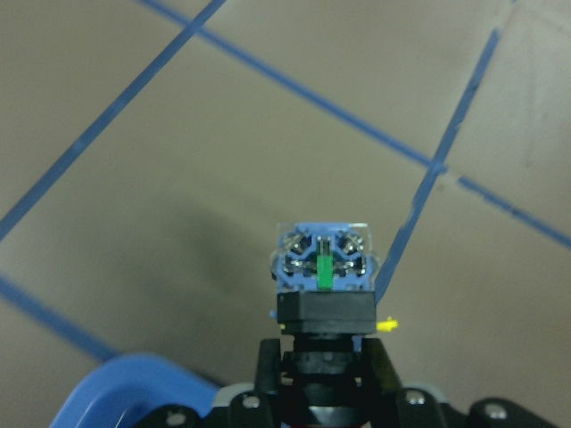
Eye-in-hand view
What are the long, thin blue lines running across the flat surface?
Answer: Strips of blue tape
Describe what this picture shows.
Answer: A black gripper holds a small black and blue component with a clear cover and a green piece in its middle, above a plain greyish surface crossed by blue lines, with part of a blue rounded object at the lower left.
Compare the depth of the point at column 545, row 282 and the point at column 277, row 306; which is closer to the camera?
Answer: point at column 277, row 306
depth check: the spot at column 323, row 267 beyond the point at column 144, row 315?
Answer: No
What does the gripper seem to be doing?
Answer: Holding a small electrical part
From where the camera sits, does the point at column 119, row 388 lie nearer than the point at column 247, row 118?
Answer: Yes
